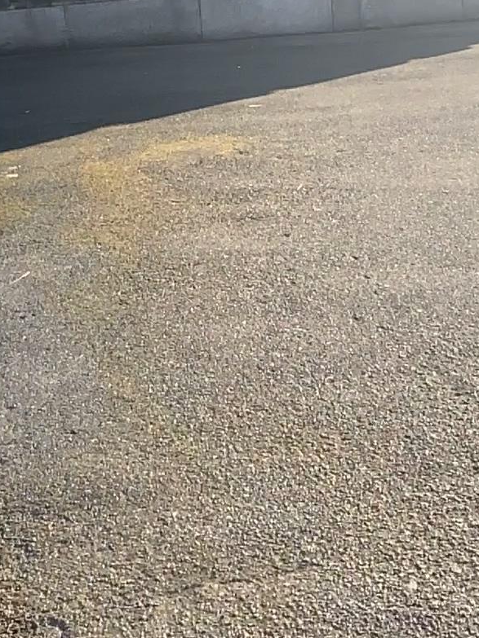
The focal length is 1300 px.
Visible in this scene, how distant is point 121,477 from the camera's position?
3.31 meters

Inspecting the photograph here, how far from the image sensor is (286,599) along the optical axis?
2748 mm

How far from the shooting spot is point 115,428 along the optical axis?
3.57 m

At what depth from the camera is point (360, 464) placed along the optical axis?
3.28m

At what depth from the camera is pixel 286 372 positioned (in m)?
3.84

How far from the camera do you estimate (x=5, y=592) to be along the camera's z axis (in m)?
2.84
